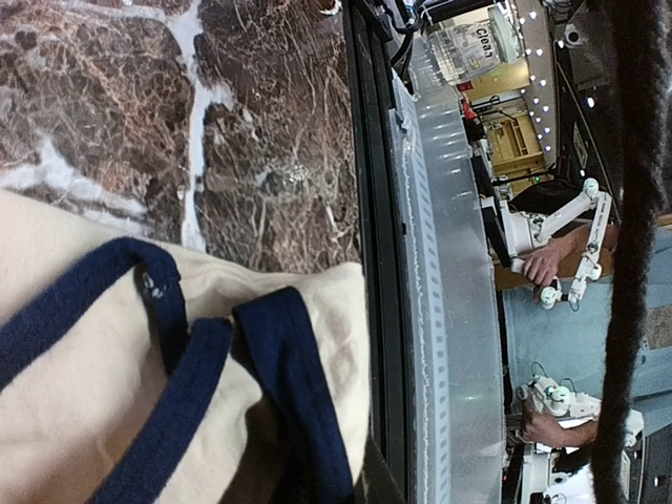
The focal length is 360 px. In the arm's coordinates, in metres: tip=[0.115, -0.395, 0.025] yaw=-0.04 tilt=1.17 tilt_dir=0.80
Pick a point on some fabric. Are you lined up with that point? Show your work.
Fabric: at (78, 404)
Spot straight below the gripper: (286, 438)
Error right in the picture ≈ -0.067 m
Error up in the picture ≈ 0.012 m
Picture right, in the arm's axes = (cos(yaw), sin(yaw)) = (cos(-0.04), sin(-0.04)) = (0.999, -0.040)
Picture up, in the arm's axes = (-sin(yaw), cos(yaw)) = (0.040, 0.999)
Move = error right × picture right + error up × picture up = -0.067 × (0.999, -0.040) + 0.012 × (0.040, 0.999) = (-0.066, 0.015) m
New position = tip + move = (0.115, -0.395) + (-0.066, 0.015) = (0.049, -0.380) m
Distance to move = √((-0.066)² + 0.015²) = 0.068 m
Lined up (within 0.02 m)? 0.068 ≥ 0.02, so no
